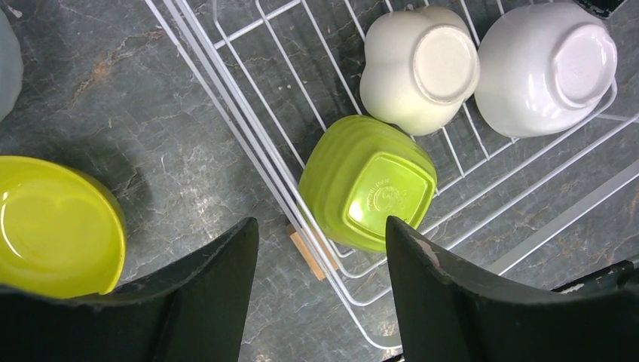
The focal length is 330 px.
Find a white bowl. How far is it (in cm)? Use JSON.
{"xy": [420, 75], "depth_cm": 21.9}
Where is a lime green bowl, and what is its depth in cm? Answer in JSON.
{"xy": [369, 176], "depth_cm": 21.7}
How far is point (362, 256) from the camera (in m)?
0.310
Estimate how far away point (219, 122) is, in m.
0.256
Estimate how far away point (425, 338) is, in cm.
9.1
